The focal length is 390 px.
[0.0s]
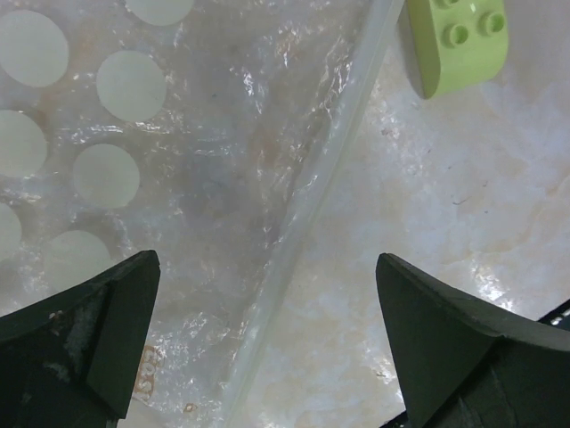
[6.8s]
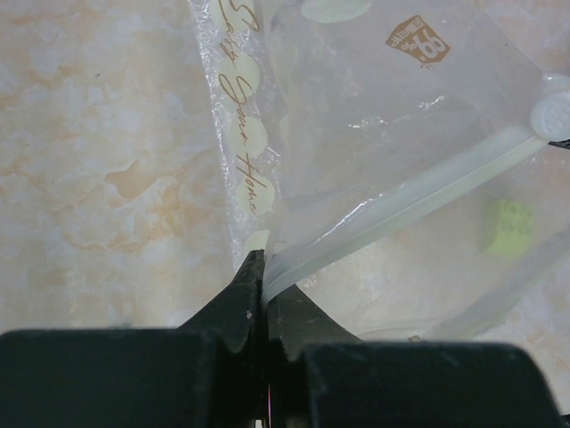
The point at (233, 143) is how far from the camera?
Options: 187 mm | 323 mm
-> 323 mm
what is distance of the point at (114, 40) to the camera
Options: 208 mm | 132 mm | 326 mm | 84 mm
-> 326 mm
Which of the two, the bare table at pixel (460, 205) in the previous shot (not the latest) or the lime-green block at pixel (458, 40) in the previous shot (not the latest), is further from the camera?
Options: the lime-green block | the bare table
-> the bare table
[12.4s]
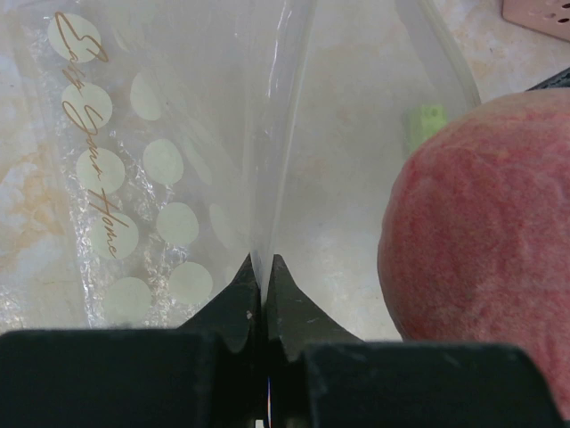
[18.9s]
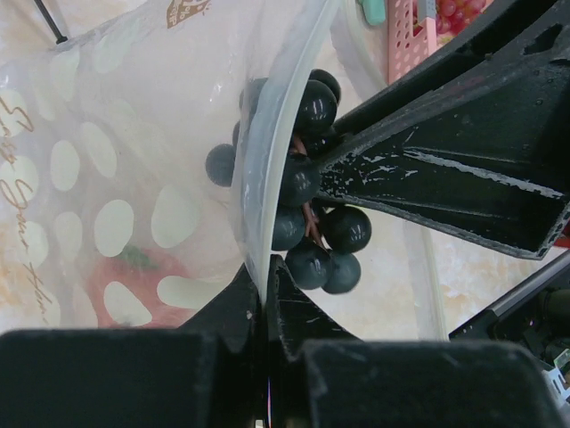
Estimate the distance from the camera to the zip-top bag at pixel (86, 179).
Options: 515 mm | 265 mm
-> 265 mm
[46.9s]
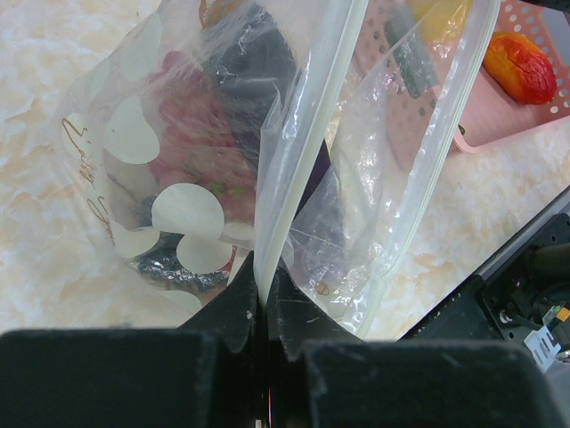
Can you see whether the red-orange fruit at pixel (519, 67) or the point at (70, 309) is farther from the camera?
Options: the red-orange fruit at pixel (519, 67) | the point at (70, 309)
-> the red-orange fruit at pixel (519, 67)
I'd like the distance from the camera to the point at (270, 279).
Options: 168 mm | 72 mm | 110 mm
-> 110 mm
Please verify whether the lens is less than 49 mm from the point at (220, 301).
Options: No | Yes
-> No
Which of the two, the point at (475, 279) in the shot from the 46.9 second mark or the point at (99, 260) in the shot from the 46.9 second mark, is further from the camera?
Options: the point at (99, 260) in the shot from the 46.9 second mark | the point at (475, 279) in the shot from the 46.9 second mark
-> the point at (475, 279) in the shot from the 46.9 second mark
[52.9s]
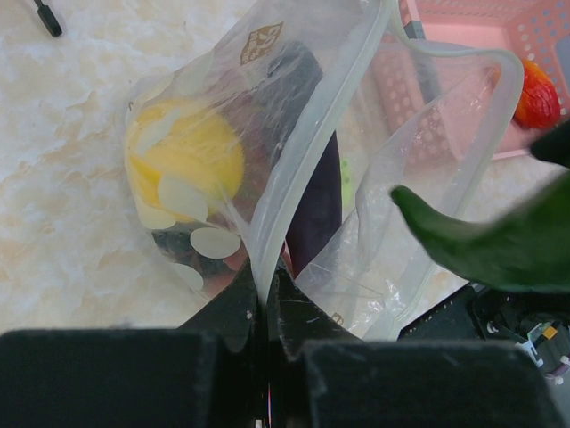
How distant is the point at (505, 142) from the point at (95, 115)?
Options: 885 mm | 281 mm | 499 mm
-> 499 mm
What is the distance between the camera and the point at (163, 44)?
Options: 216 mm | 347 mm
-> 347 mm
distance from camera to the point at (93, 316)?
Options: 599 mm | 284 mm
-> 284 mm
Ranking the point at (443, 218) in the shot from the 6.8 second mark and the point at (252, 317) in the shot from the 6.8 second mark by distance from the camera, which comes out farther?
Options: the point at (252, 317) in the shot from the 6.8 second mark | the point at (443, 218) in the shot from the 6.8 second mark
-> the point at (443, 218) in the shot from the 6.8 second mark
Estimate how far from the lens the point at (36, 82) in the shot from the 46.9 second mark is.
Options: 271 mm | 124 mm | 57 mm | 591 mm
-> 271 mm
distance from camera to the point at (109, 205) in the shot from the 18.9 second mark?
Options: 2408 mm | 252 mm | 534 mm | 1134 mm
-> 252 mm
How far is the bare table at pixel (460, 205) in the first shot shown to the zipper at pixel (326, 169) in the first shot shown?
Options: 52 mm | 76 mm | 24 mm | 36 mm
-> 76 mm
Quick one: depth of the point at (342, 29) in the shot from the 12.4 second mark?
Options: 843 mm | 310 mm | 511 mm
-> 310 mm
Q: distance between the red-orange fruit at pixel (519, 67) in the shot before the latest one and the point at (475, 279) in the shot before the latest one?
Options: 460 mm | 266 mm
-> 266 mm
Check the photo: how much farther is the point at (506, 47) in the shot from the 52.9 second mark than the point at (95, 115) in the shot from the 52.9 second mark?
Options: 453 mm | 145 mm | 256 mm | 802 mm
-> 256 mm
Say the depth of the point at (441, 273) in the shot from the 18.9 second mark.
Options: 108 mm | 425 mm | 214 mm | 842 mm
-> 425 mm
